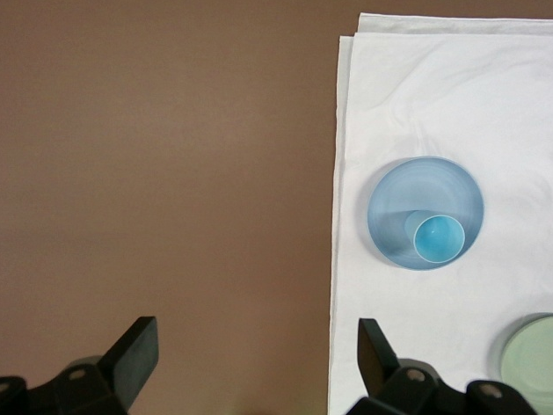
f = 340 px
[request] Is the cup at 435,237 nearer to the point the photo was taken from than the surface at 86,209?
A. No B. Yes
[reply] B
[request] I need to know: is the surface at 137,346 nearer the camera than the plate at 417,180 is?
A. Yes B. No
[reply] A
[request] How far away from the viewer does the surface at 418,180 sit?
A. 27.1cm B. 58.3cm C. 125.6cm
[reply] B
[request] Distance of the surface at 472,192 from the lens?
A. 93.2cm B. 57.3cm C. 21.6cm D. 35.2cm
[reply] B
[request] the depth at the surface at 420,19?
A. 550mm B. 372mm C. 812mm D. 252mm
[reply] A
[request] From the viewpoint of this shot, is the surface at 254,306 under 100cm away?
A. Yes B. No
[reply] A
